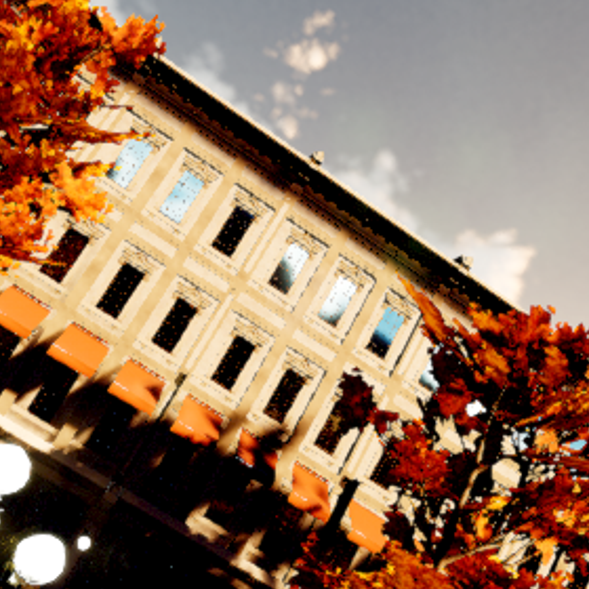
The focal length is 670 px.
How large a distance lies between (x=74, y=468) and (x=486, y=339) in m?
9.48

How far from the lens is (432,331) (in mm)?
13369

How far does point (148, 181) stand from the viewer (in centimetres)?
1727

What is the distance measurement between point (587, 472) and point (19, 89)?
39.8ft

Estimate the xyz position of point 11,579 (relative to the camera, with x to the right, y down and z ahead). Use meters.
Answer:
(-6.48, 6.50, 14.25)

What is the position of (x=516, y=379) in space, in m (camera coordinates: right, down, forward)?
(4.20, 1.69, 13.38)

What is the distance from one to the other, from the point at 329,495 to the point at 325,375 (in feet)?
10.2

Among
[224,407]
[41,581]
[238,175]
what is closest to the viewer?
[41,581]

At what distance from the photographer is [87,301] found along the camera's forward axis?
16.3 meters

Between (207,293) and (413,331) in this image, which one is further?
(413,331)

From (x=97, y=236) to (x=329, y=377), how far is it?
22.9 feet

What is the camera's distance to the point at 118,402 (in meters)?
16.0

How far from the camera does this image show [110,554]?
49.6ft

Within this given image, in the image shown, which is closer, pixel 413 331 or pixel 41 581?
pixel 41 581

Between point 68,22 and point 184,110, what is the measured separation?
843 cm

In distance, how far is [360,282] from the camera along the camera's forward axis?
18838 millimetres

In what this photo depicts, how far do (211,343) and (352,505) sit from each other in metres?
5.51

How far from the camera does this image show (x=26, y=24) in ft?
30.2

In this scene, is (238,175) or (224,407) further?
(238,175)

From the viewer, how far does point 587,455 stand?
13.4 m

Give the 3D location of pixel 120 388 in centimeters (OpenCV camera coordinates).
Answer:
(-404, 217, 1503)

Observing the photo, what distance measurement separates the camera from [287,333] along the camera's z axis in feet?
57.9

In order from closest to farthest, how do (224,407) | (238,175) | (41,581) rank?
(41,581), (224,407), (238,175)
